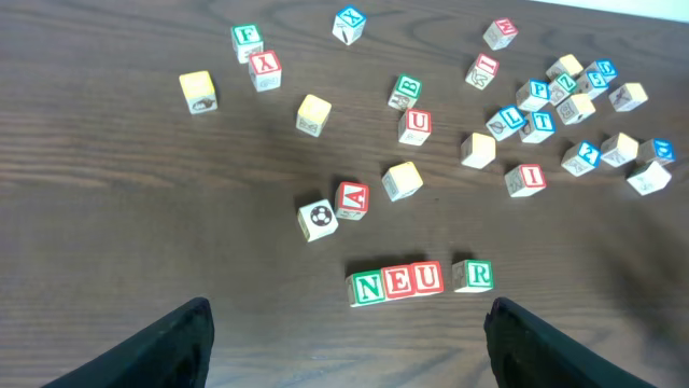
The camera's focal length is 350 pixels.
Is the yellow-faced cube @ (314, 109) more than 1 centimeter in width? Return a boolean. true
